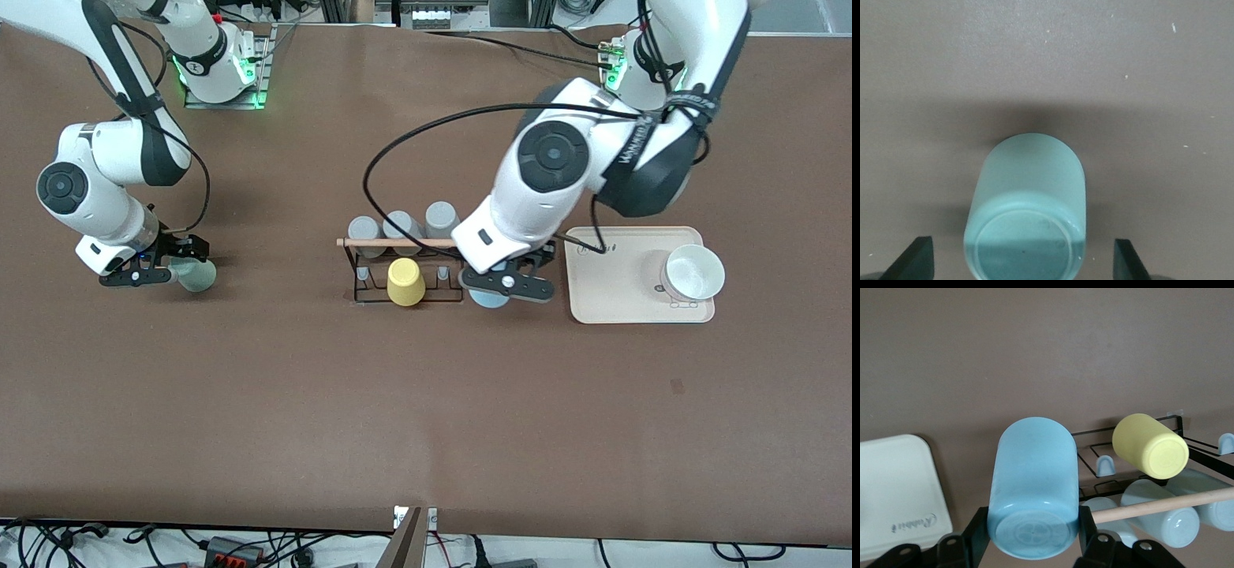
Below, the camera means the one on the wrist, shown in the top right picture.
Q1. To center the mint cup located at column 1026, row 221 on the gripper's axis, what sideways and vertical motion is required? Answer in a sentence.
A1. Shift it 0.2 cm right and 2.5 cm up.

